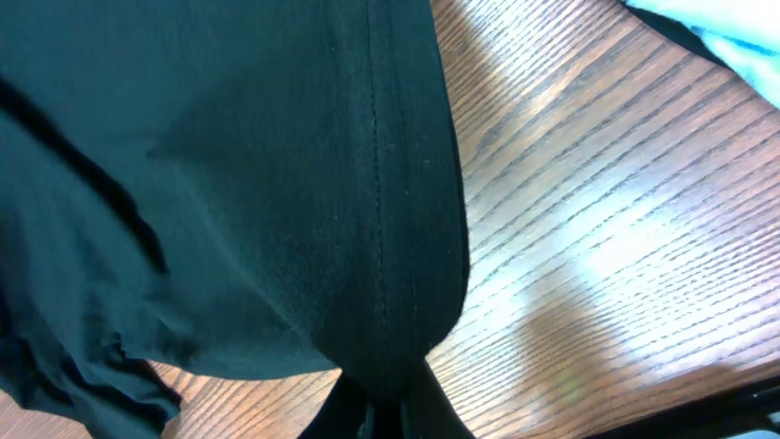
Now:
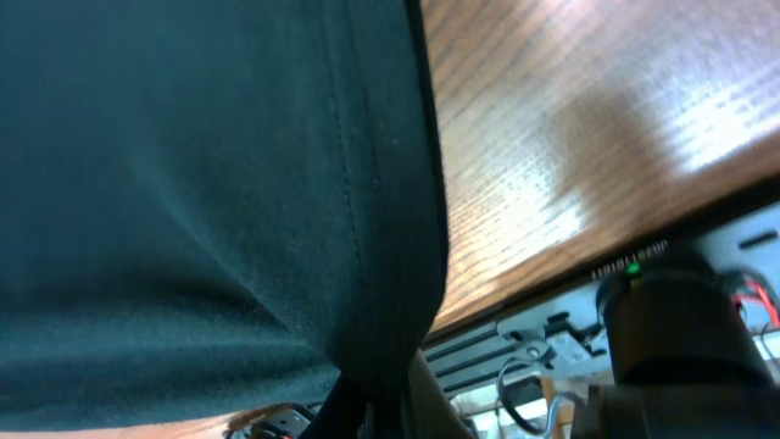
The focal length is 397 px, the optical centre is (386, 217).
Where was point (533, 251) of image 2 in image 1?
[494, 437]
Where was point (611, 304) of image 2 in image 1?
moved
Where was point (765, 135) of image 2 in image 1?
[692, 369]
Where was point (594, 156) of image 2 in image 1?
[551, 365]
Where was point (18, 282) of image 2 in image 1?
out of view
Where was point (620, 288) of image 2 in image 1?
moved
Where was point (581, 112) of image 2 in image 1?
[540, 329]
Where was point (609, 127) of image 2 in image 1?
[564, 344]
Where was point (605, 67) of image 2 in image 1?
[560, 298]
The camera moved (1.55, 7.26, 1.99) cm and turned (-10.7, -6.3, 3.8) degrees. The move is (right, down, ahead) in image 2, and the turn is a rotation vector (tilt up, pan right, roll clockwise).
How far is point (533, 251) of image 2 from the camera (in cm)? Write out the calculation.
Match in image 1: (494, 437)
Lens distortion: small
Corrected for the turn = (494, 437) rotated by (10.7, 6.3, -3.8) degrees = (543, 346)
Parallax in y = 346 - 251 = 95 px
Pixels from centre = 346 - 217 = 129 px
Depth = (focal length × move down - pixels from centre × move ahead) / parallax = (397 × 7.26 - 129 × 1.99) / 95 = (2882.22 - 256.71) / 95 = 2625.51 / 95 = 27.6 cm
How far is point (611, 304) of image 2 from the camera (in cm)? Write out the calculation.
Match in image 1: it moved, so can't triangulate
Estimated depth ≈ 19.4 cm
